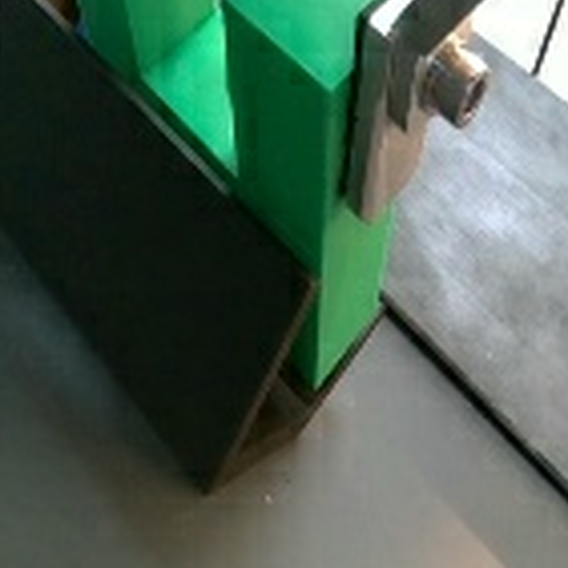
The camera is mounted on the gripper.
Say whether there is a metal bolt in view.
Yes, there is.

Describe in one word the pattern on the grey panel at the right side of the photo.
Mottled

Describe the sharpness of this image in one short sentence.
The image is soft and slightly blurry.

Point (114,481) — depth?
14.1 cm.

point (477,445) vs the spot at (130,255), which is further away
Point (477,445).

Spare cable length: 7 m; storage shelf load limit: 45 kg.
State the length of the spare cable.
The spare cable is 7 m long.

